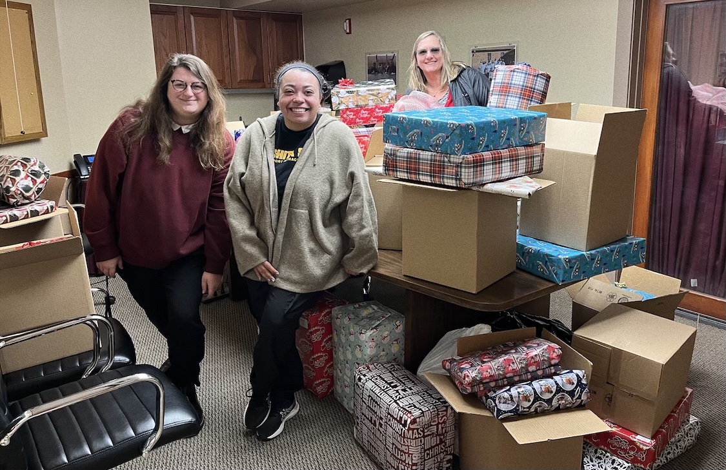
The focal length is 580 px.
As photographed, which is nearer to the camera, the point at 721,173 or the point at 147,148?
the point at 147,148

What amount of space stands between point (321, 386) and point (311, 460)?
1.42 ft

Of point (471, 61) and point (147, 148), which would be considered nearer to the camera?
point (147, 148)

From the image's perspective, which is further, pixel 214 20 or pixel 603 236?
pixel 214 20

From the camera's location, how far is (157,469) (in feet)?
6.81

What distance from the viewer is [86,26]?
425 centimetres

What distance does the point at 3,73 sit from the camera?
11.7ft

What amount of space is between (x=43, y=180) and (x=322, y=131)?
47.1 inches

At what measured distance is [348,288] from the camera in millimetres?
3643

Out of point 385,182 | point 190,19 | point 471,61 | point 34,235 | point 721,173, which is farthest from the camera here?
point 190,19

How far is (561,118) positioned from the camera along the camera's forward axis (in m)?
2.23

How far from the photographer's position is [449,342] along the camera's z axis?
86.3 inches

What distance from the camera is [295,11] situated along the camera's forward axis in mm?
6098

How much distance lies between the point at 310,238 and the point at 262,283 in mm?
302

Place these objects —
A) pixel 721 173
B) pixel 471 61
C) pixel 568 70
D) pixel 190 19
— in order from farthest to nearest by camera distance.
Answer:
pixel 190 19, pixel 471 61, pixel 568 70, pixel 721 173

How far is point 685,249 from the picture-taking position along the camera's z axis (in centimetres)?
335

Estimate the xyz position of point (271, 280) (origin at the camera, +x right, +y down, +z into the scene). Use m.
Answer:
(-0.33, 0.17, 2.12)

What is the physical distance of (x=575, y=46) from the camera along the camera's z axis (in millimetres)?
3635

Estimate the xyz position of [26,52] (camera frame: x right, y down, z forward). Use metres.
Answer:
(-2.17, -1.18, 3.77)

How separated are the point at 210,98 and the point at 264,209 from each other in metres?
0.49

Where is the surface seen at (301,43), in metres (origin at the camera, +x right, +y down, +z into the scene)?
(-0.66, -2.07, 6.32)

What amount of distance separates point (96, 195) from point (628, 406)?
200cm

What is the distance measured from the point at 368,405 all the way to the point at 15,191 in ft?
5.07
